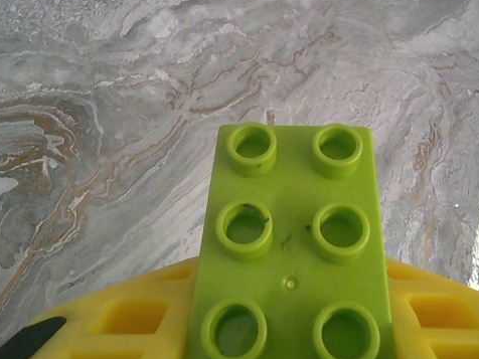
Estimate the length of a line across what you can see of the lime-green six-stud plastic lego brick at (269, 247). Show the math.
Physical size ≈ 3.0 cm
Endpoints: (201, 247), (382, 247)
Size in pixels = 382 - 201 = 181 px
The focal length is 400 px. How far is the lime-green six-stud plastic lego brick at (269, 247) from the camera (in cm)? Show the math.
Depth = focal length · physical size / size in pixels = 400 · 3.0 / 181 = 6.6 cm
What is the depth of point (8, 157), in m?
0.182
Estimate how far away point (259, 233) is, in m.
0.069
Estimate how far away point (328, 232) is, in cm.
6.8
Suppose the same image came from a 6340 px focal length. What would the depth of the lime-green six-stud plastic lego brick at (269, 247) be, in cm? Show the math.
Depth = focal length · physical size / size in pixels = 6340 · 3.0 / 181 = 105.1 cm
